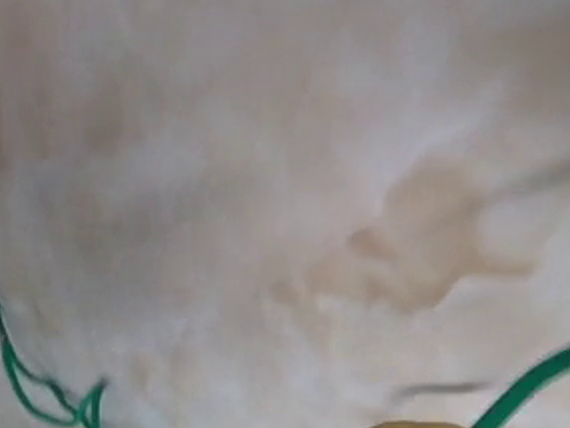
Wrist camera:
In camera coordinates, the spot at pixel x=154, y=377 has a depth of 27 centimetres.
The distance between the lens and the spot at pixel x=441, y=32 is 13 centimetres.
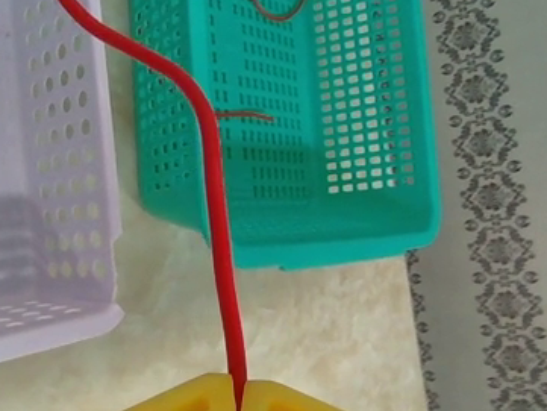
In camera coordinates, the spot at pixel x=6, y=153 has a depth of 34 centimetres.
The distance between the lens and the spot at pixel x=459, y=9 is 67 centimetres.
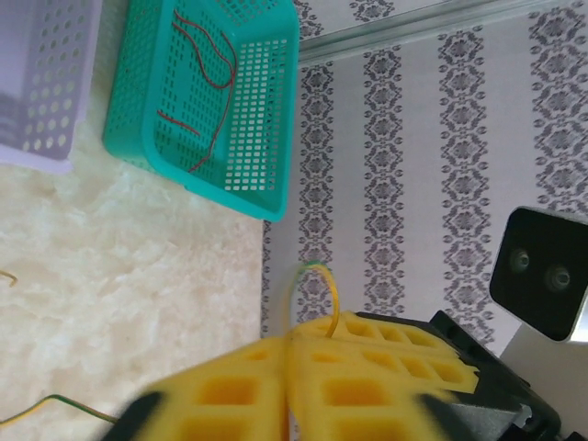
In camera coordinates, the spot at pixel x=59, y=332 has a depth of 33 centimetres.
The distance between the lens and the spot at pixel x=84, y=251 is 36 centimetres.
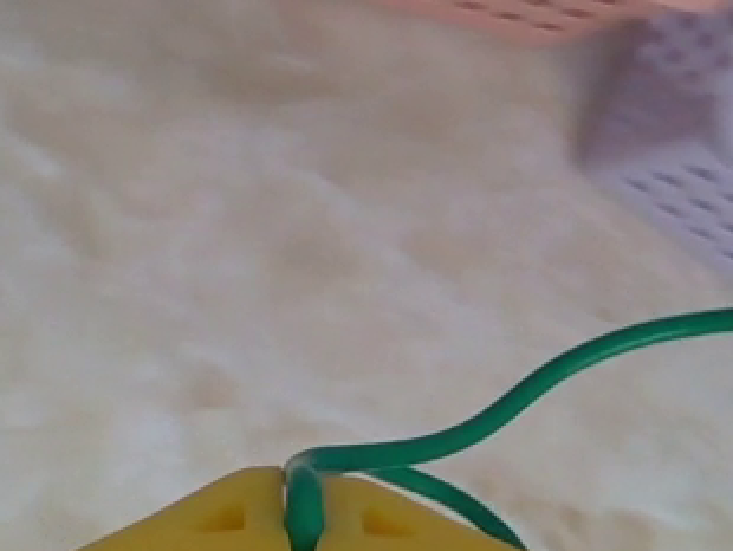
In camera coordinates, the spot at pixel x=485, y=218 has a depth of 32 centimetres.
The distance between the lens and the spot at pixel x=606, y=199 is 34 centimetres.
